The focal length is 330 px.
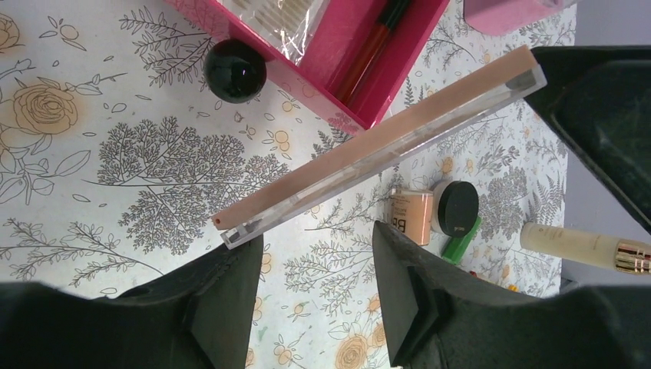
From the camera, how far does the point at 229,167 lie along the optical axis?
0.779ft

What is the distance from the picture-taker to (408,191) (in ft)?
1.016

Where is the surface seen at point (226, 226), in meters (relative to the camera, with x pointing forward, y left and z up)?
(0.107, 0.033, -0.012)

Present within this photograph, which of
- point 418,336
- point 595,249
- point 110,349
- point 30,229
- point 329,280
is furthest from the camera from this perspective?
point 595,249

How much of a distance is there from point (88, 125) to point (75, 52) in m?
0.040

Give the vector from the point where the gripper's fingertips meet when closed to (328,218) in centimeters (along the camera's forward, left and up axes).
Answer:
(14.2, -0.3, -0.8)

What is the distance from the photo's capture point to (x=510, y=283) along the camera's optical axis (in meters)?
0.498

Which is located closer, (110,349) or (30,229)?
(110,349)

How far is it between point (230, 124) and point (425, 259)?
7.13 inches

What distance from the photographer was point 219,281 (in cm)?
7.9

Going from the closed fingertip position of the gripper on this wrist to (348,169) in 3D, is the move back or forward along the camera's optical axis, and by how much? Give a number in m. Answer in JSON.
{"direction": "back", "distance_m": 0.050}

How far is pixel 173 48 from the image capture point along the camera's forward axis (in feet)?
0.686

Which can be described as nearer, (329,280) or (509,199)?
(329,280)

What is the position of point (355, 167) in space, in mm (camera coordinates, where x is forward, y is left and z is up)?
(99, -8, 6)

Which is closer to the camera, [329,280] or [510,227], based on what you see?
[329,280]

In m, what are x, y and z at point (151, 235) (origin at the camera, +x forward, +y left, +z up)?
(0.213, 0.114, -0.031)

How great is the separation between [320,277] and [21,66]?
242mm

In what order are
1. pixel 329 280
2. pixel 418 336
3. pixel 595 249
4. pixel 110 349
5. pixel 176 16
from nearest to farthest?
pixel 110 349 → pixel 418 336 → pixel 176 16 → pixel 329 280 → pixel 595 249

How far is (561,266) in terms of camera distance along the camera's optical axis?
1.973ft

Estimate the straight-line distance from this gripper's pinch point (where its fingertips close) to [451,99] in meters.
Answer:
0.082

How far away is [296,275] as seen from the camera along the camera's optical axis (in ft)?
0.916

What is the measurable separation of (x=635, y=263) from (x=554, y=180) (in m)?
0.181

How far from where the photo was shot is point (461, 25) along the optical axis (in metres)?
0.370

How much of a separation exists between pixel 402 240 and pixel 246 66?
0.109m

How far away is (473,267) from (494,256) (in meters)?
0.053

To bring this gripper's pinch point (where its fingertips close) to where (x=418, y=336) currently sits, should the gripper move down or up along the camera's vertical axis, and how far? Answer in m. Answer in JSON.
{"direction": "down", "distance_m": 0.017}

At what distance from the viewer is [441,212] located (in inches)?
13.63
